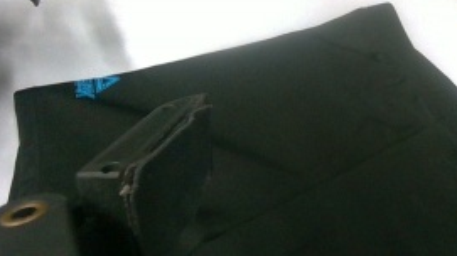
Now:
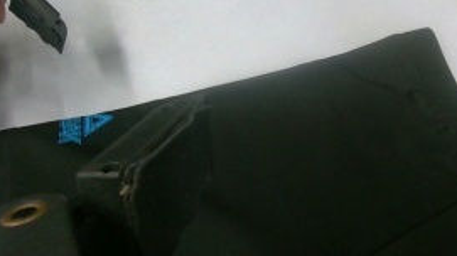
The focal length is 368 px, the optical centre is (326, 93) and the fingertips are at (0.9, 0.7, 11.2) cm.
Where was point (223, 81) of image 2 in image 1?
[213, 49]
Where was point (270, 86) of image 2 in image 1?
[255, 53]
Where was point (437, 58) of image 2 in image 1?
[397, 26]
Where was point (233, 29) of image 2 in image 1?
[220, 8]
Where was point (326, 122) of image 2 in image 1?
[304, 78]
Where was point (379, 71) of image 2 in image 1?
[347, 37]
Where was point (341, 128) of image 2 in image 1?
[317, 82]
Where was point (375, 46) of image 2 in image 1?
[343, 18]
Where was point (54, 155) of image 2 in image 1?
[73, 107]
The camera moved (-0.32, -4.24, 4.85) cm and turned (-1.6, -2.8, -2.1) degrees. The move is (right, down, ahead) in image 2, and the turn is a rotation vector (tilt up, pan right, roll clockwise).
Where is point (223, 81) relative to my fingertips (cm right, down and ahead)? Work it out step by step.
Match in image 1: (213, 49)
Lens distortion: small
Corrected for the turn = (213, 49) rotated by (1.6, 2.8, 2.1) degrees = (234, 35)
Parallax in y = 35 − 81 = -46 px
Pixels from centre = 35 − 93 = -58 px
Depth = (focal length × move down − pixels from centre × move ahead) ÷ parallax = (368 × (-4.24) − (-58) × 4.85) ÷ (-46) = (-1560.32 − (-281.3)) ÷ (-46) = -1279.02 ÷ (-46) = 27.8 cm
Right of the camera = (x − centre x) × depth ÷ focal length = (223 − 326) × 27.8 ÷ 368 = -7.8 cm
Down from the camera = (y − centre y) × depth ÷ focal length = (81 − 93) × 27.8 ÷ 368 = -0.9 cm
Offset = (right, down, depth) − fingertips = (-7.8, -0.9, 27.8) − (0.9, 0.7, 11.2) = (-8.7, -1.6, 16.6) cm
Between the fingers? no
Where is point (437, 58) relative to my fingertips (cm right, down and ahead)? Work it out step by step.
Match in image 1: (397, 26)
Lens distortion: small
Corrected for the turn = (397, 26) rotated by (1.6, 2.8, 2.1) degrees = (419, 18)
Parallax in y = 18 − 58 = -40 px
Pixels from centre = 18 − 93 = -75 px
Depth = (focal length × move down − pixels from centre × move ahead) ÷ parallax = (368 × (-4.24) − (-75) × 4.85) ÷ (-40) = (-1560.32 − (-363.75)) ÷ (-40) = -1196.57 ÷ (-40) = 29.9 cm
Right of the camera = (x − centre x) × depth ÷ focal length = (437 − 326) × 29.9 ÷ 368 = 9.0 cm
Down from the camera = (y − centre y) × depth ÷ focal length = (58 − 93) × 29.9 ÷ 368 = -2.8 cm
Offset = (right, down, depth) − fingertips = (9.0, -2.8, 29.9) − (0.9, 0.7, 11.2) = (8.1, -3.5, 18.7) cm
Between the fingers? no
